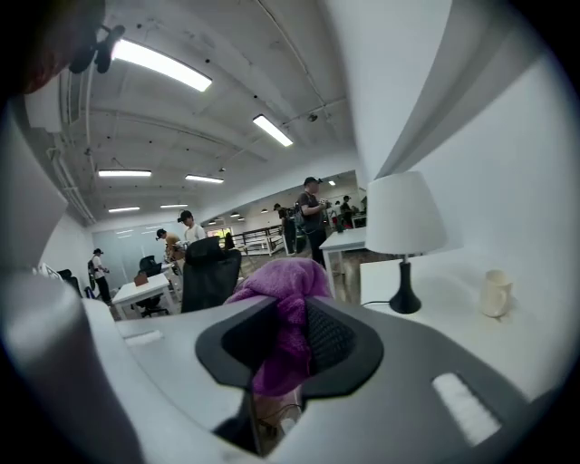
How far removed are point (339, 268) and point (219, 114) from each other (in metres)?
3.804

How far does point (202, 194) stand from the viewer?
18.187ft

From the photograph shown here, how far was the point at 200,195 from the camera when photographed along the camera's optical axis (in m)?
5.568

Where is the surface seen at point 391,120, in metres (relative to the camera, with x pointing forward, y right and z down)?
(0.671, 0.680, -0.741)

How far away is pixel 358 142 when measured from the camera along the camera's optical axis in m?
2.444

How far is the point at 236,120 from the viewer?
7.773 feet

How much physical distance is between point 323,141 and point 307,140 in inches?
20.11

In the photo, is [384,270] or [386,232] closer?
[386,232]

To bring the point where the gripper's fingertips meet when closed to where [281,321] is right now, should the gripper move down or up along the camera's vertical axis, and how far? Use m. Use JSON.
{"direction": "down", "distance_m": 0.021}

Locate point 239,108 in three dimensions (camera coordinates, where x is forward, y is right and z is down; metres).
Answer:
(2.060, -1.022, -2.347)

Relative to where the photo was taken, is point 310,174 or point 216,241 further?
point 310,174

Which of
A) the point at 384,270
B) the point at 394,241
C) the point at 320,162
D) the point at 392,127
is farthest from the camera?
the point at 320,162

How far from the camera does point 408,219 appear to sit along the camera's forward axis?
0.237m

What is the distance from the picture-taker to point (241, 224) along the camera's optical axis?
5.308 meters

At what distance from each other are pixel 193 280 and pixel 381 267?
3.701ft

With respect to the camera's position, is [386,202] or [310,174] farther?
[310,174]

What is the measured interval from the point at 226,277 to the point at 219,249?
177 mm

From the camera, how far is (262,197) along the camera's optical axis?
4.629 meters

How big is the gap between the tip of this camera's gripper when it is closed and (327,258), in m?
1.343

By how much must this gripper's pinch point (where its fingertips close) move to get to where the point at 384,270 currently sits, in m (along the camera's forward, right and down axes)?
(0.433, 0.427, 0.138)

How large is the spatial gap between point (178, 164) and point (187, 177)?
104.5 cm

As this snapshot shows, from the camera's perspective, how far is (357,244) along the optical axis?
4.027 feet

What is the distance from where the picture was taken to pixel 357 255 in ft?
9.412

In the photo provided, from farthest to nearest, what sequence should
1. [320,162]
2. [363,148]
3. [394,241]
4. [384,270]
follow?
[320,162] → [363,148] → [384,270] → [394,241]

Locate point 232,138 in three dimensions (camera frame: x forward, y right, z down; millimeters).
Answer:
(2931, -1507, -2285)

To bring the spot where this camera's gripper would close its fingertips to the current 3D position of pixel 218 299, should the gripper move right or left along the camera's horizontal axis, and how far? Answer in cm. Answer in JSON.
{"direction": "left", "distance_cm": 42.2}

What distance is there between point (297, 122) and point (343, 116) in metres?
1.003
